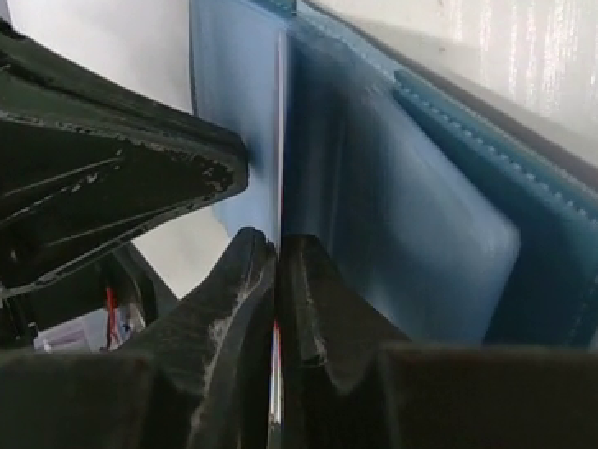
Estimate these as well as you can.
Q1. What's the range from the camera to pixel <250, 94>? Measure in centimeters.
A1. around 18.4 centimeters

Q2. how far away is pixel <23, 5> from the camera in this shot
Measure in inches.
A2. around 19.8 inches

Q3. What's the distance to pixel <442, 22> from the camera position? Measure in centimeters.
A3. around 12.0 centimeters

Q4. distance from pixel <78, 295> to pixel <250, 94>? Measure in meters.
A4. around 0.330 meters

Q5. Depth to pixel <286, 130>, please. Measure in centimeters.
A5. around 17.0 centimeters

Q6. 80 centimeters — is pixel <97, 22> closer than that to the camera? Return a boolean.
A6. true

